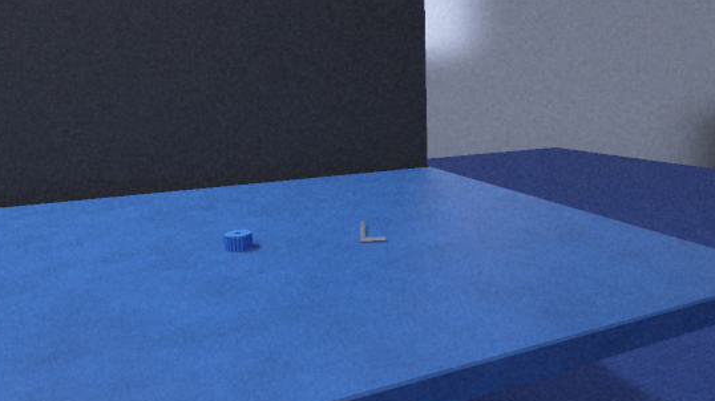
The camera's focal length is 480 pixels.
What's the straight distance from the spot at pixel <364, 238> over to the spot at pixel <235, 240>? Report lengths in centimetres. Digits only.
16.6
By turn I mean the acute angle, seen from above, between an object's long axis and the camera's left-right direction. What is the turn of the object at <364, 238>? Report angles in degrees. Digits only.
90
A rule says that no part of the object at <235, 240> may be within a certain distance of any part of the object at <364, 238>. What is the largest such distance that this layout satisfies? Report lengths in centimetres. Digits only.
14.3
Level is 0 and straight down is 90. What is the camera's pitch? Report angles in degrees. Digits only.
13
